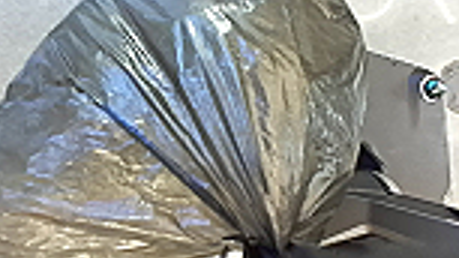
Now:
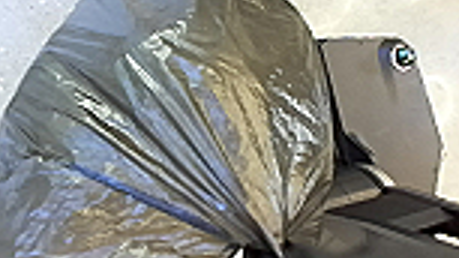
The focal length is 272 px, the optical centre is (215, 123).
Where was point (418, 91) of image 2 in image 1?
[438, 125]
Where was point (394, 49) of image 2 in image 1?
[424, 79]
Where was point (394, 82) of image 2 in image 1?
[417, 109]
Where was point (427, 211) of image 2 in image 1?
[434, 206]
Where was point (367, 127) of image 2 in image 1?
[382, 142]
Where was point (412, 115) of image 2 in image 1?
[428, 145]
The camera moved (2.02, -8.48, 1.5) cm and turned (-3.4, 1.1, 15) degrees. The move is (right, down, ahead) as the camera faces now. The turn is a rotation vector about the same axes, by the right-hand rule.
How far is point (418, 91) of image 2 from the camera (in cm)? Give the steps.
Match in image 1: (438, 125)
Lens distortion: small
Without the rotation = (438, 125) rotated by (3.4, -1.1, -15) degrees = (422, 52)
Parallax in y = 52 - 91 = -39 px
Pixels from centre = 52 - 123 = -71 px
Depth = (focal length × move down - pixels from centre × move ahead) / parallax = (272 × (-8.48) - (-71) × 1.5) / (-39) = (-2306.56 - (-106.5)) / (-39) = -2200.06 / (-39) = 56.4 cm
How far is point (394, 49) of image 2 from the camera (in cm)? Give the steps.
Match in image 1: (424, 79)
Lens distortion: small
Without the rotation = (424, 79) rotated by (3.4, -1.1, -15) degrees = (399, 11)
Parallax in y = 11 - 49 = -38 px
Pixels from centre = 11 - 123 = -112 px
Depth = (focal length × move down - pixels from centre × move ahead) / parallax = (272 × (-8.48) - (-112) × 1.5) / (-38) = (-2306.56 - (-168)) / (-38) = -2138.56 / (-38) = 56.3 cm
